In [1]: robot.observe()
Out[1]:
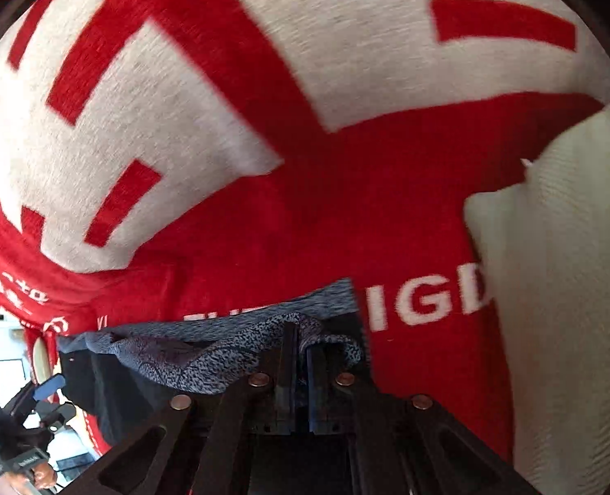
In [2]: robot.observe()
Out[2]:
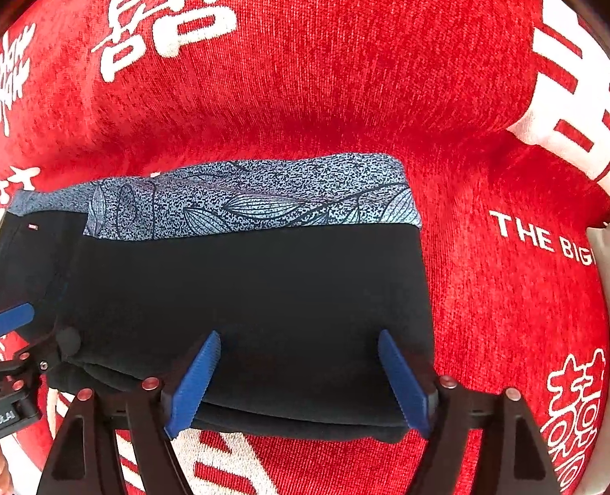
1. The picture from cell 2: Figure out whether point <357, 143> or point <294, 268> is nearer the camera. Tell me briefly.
point <294, 268>
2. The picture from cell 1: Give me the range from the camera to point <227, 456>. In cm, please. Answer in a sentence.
Its depth is about 5 centimeters.
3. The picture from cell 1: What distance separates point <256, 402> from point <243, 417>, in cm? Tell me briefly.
Estimated: 1 centimeter.
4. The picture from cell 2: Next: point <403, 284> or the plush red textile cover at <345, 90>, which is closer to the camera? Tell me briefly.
Should be point <403, 284>.
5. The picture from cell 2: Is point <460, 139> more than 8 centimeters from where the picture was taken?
yes
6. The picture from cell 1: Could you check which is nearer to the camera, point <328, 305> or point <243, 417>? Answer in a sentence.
Point <243, 417> is closest.
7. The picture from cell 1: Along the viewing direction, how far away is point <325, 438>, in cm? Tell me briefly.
6 centimeters from the camera.
